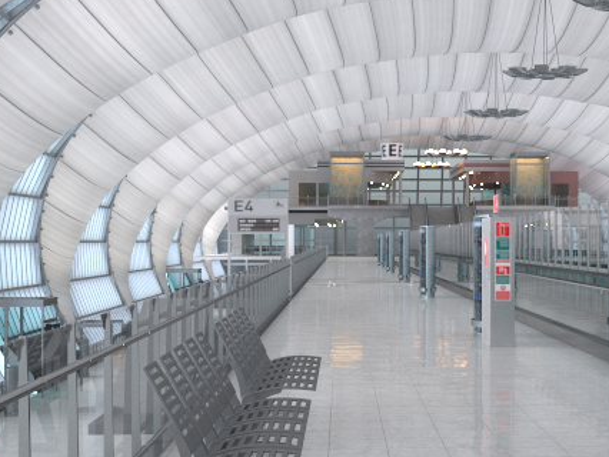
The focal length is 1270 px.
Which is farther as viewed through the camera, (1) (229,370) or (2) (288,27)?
(2) (288,27)

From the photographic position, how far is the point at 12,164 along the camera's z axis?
49075 mm

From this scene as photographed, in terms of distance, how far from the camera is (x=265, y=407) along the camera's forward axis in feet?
25.6

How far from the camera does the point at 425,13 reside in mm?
62871

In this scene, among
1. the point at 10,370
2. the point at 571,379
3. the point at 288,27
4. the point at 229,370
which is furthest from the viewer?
the point at 288,27

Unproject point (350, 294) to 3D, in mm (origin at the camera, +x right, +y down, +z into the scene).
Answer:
(1291, 1825, 34803)

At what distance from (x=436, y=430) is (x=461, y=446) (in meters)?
0.80

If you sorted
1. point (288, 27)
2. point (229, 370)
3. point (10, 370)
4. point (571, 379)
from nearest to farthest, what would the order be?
point (10, 370)
point (571, 379)
point (229, 370)
point (288, 27)

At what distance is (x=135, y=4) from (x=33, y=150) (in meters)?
7.91

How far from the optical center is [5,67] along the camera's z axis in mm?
45153

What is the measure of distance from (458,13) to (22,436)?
59393 millimetres

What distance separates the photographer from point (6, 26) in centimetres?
4374

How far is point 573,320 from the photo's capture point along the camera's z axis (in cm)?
1799

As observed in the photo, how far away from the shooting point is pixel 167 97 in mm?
64562

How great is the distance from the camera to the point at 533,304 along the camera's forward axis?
858 inches

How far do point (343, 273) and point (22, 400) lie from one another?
52.4m

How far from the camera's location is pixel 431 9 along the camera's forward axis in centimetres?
6256

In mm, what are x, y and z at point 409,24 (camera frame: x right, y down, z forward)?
(5320, -10278, 63770)

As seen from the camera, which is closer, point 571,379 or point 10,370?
point 10,370

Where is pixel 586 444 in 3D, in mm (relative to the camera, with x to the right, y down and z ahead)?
(2042, 1568, 9031)

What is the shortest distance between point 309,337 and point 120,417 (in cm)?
1150

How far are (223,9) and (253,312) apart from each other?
2881 cm
